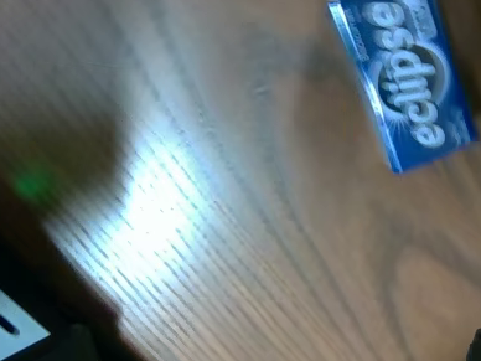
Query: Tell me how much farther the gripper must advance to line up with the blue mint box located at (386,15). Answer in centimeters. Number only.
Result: 9.8
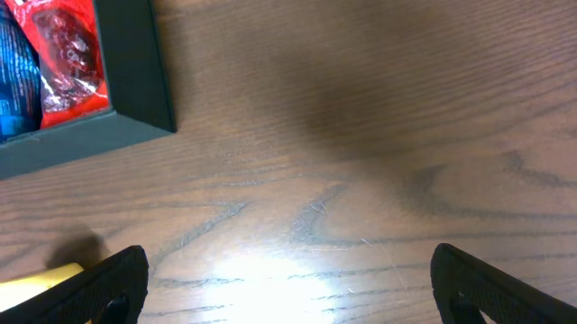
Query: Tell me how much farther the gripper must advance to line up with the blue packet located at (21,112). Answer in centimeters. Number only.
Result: 16.6
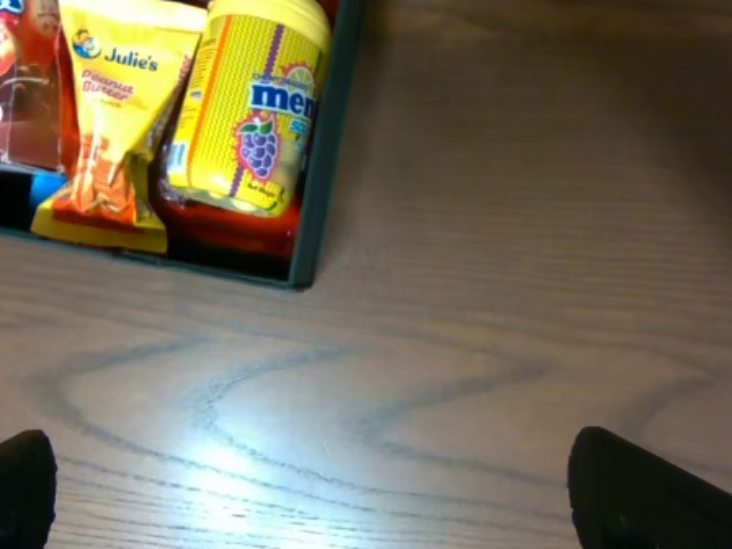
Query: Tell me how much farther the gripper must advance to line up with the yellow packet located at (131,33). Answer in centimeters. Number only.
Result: 19.3
